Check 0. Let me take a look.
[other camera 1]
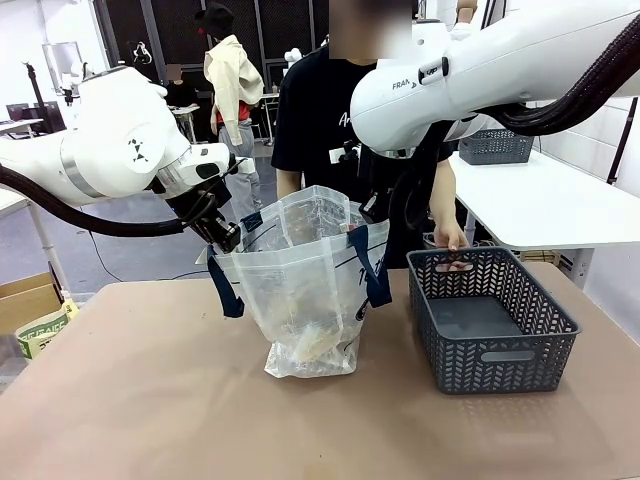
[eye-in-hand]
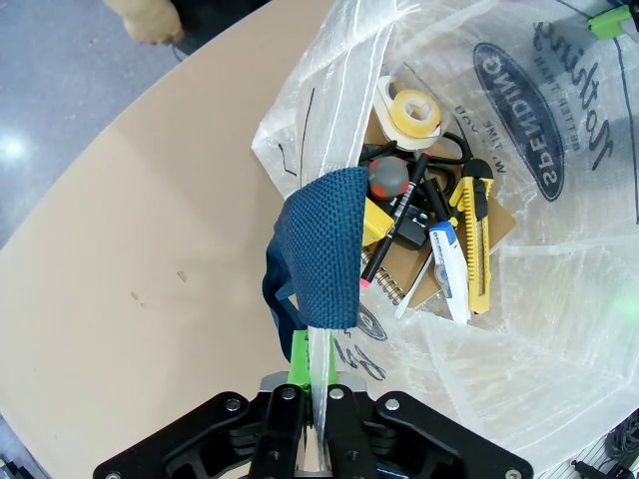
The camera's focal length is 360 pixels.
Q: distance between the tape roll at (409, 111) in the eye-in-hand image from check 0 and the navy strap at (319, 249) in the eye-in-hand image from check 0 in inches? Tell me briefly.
approx 8.5 inches
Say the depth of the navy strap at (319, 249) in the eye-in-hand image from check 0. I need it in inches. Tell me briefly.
3.6 inches.
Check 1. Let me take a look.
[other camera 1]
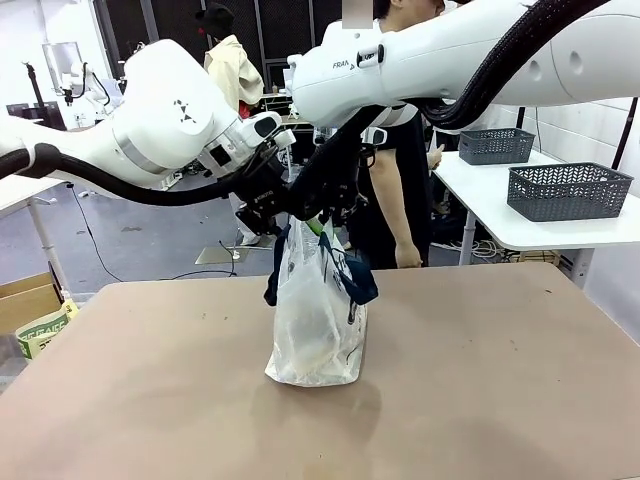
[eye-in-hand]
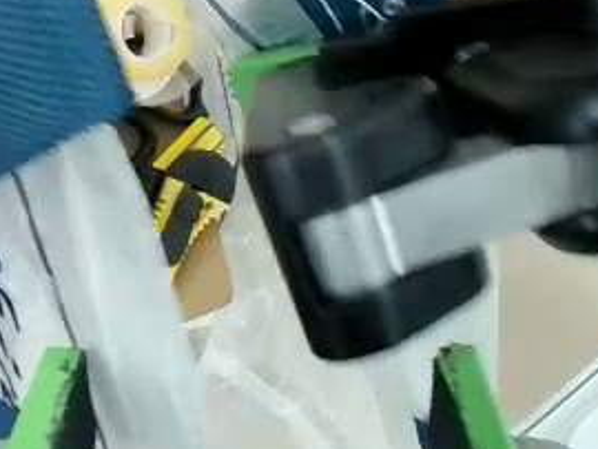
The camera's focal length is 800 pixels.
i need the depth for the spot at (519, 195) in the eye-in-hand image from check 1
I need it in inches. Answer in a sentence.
I'd estimate 3.6 inches.
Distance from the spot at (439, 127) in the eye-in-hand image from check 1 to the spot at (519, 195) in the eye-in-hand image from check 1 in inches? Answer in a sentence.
My estimate is 0.5 inches.
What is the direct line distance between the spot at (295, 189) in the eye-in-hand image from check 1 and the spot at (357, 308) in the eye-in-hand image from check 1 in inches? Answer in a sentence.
I get 0.6 inches.
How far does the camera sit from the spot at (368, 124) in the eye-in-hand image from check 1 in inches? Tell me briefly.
Approximately 3.6 inches.
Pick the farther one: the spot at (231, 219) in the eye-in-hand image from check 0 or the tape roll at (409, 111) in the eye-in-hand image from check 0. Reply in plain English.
Farther: the spot at (231, 219) in the eye-in-hand image from check 0
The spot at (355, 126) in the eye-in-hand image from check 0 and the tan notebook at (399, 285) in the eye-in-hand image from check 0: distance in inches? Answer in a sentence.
It comes to 9.1 inches.
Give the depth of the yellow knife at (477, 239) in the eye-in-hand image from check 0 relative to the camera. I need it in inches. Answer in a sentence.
It's 11.4 inches away.
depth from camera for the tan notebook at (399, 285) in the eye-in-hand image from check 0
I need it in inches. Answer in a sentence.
I'd say 12.1 inches.
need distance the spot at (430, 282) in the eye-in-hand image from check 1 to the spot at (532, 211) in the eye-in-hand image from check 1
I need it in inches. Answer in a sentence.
I get 0.6 inches.
